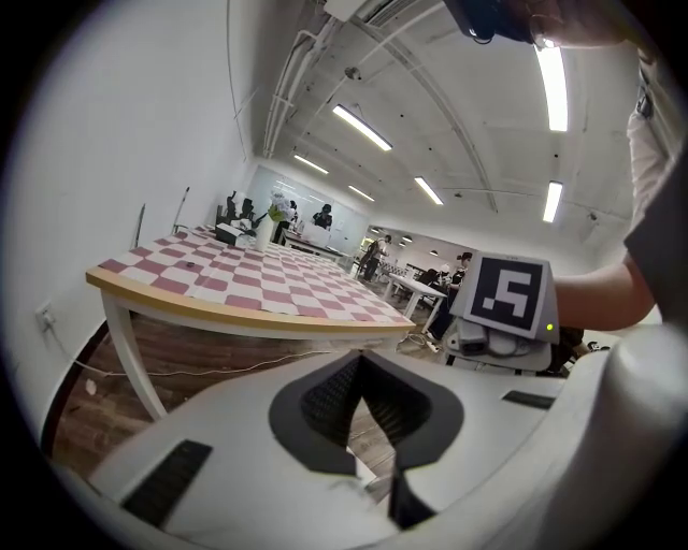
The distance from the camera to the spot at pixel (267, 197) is 3.9 m.
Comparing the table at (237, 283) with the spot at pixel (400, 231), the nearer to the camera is the table at (237, 283).
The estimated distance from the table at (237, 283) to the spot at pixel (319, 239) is 1.7 m.
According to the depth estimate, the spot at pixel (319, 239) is 2.1 m from the camera.
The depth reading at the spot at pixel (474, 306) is 0.1 m.
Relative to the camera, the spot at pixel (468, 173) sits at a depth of 2.7 m.
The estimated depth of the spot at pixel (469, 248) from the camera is 3.8 m.
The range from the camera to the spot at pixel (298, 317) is 0.4 m.
